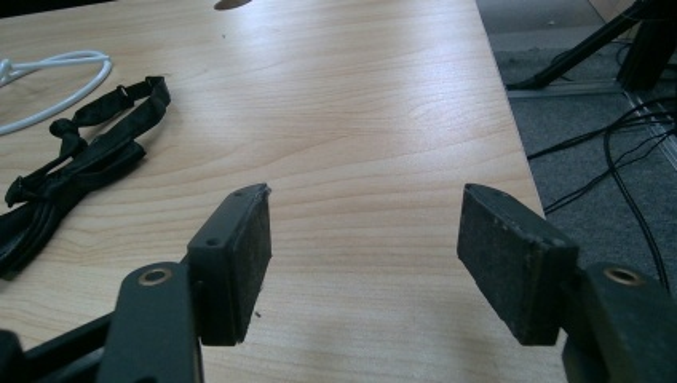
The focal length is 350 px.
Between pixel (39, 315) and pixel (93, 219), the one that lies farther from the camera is pixel (93, 219).
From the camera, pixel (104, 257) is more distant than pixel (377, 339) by 4.6 cm.
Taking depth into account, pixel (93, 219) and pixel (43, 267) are 3.0 cm apart.
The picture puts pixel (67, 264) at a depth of 16.4 cm.
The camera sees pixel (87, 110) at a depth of 23.7 cm.
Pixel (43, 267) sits 16.5 cm from the camera.
